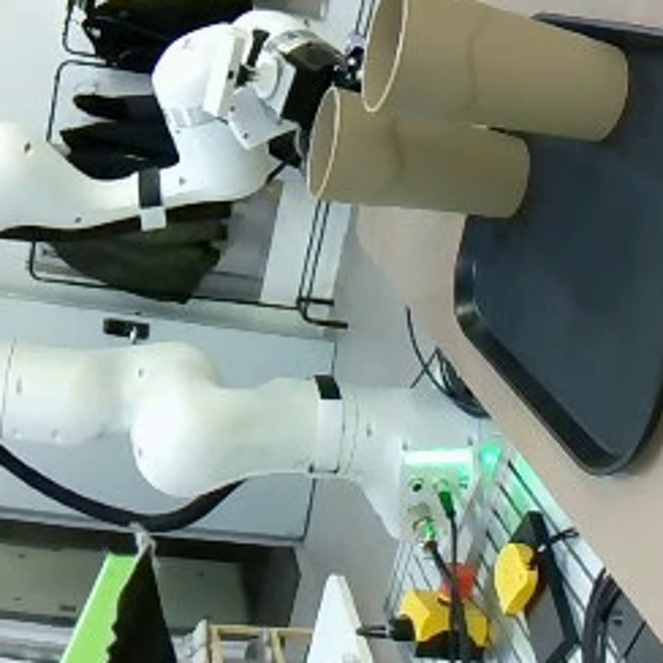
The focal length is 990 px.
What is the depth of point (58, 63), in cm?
401.8
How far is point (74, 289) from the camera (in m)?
4.317
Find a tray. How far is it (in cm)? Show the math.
Location: (577, 292)
Opposite edges: (534, 412), (660, 33)
Apparent size = √((660 - 534)² + (412 - 33)²) = 399 px
Actual size ≈ 26.5 cm
Distance from the camera = focal length · actual size / apparent size = 990 · 26.5 / 399 = 65.8 cm
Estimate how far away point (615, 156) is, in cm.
62.5
